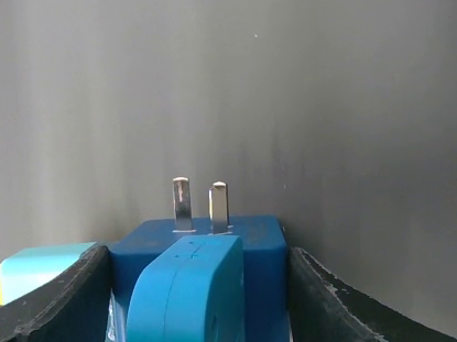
* **the thin cyan plug located at 181,184 lateral position vs fingertips (centimetres; count right as positive):** -0.9
* **side shift to align with the blue cube socket located at 261,233 (centimetres; positive means right):** 2.1
* **TCP to the thin cyan plug located at 181,184 along tool axis (centimetres):** 3.2
